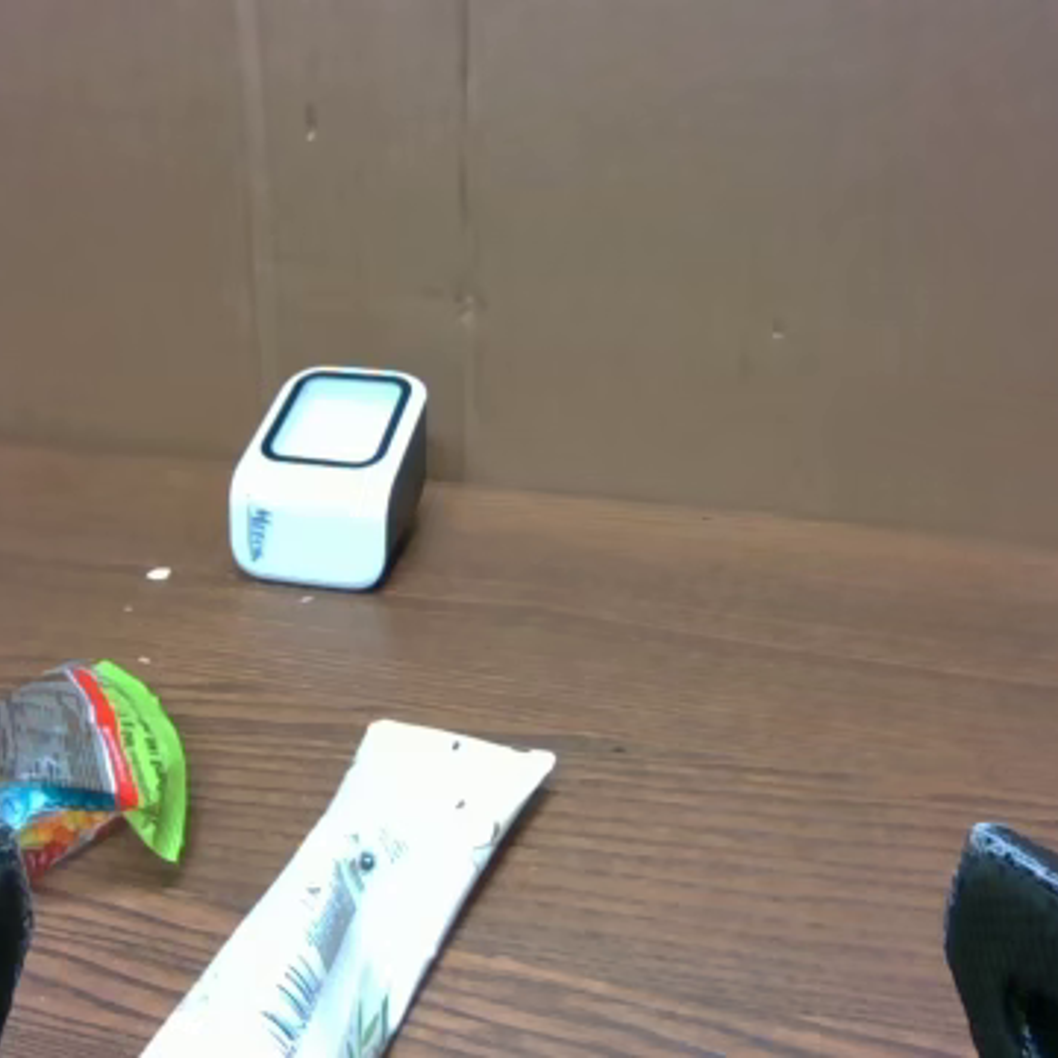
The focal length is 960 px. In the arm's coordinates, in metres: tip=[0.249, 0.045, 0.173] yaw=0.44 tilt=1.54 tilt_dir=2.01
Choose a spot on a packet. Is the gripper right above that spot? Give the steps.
Packet: at (304, 988)
Going straight down, the gripper lands: below the image
Error right in the image: about -0.044 m
Error up in the image: about 0.095 m
Image right, in the arm's axes = (cos(yaw), sin(yaw)) = (cos(0.44), sin(0.44)) = (0.905, 0.426)
Image up, in the arm's axes = (-sin(yaw), cos(yaw)) = (-0.426, 0.905)
Move = error right * image right + error up * image up = -0.044 * (0.905, 0.426) + 0.095 * (-0.426, 0.905) = (-0.080, 0.067) m
Goal = tip + move = (0.249, 0.045) + (-0.080, 0.067) = (0.169, 0.112) m
Distance to move = sqrt((-0.080)^2 + 0.067^2) = 0.104 m
Lined up (within 0.02 m)? 0.104 >= 0.02, so no
